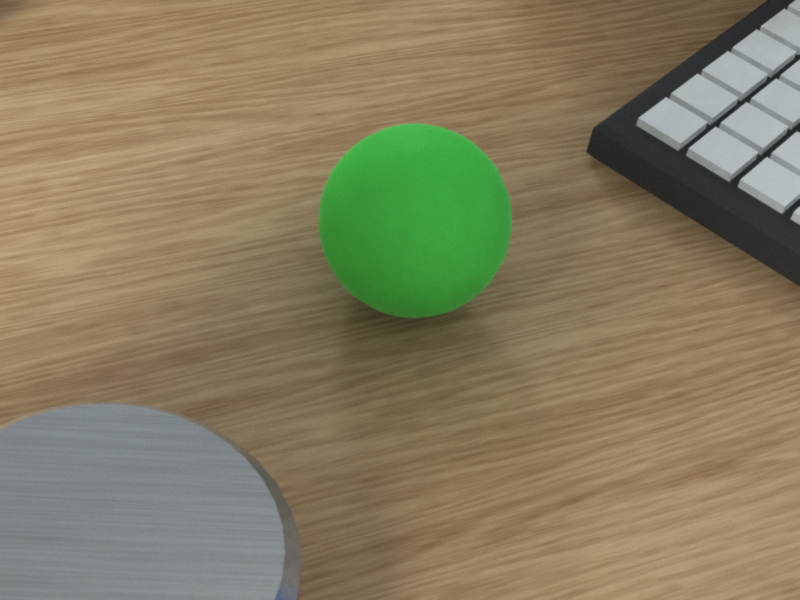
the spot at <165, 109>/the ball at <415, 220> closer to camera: the ball at <415, 220>
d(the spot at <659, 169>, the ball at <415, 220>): 4.4 in
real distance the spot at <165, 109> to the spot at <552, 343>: 5.7 in
